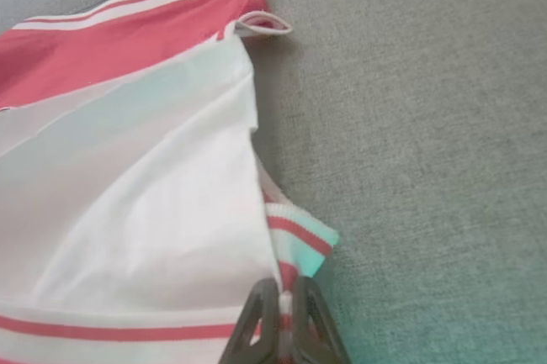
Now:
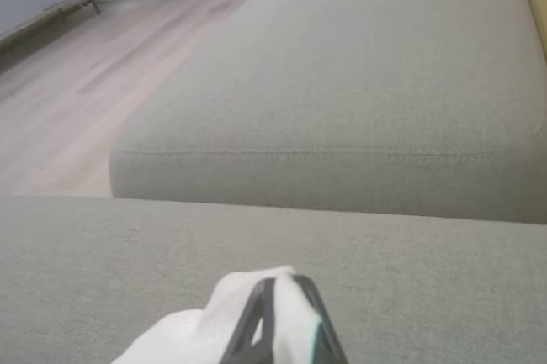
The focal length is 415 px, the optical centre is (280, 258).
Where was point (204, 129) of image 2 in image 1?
[21, 11]
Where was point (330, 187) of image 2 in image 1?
hidden
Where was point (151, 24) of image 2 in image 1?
out of view
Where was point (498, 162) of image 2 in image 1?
out of view
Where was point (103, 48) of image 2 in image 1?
out of view
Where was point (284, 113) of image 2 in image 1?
out of view
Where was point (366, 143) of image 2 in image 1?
out of view
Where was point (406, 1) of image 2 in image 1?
out of view
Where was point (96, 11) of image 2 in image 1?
out of view
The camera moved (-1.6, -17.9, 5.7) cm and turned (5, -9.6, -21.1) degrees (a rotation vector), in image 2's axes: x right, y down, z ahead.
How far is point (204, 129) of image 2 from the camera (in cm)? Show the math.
Match in image 1: (21, 11)
Lens distortion: too large to triangulate
Depth ≈ 50.5 cm
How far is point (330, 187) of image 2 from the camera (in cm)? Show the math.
Match in image 1: hidden, so can't triangulate
Depth ≈ 45.0 cm
